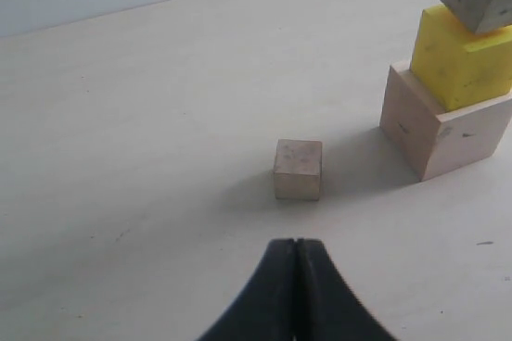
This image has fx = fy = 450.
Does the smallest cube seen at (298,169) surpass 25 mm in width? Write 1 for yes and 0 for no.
1

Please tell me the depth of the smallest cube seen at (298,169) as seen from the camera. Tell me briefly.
Somewhere near 387 mm.

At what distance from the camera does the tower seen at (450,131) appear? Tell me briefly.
Approximately 377 mm.

